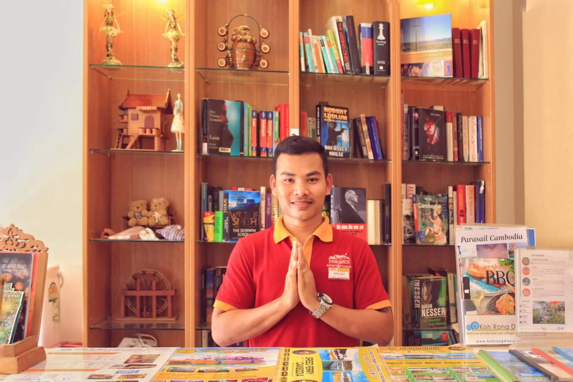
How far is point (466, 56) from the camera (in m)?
2.551
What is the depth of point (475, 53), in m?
2.545
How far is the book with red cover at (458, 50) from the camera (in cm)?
255.3
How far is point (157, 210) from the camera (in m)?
2.561
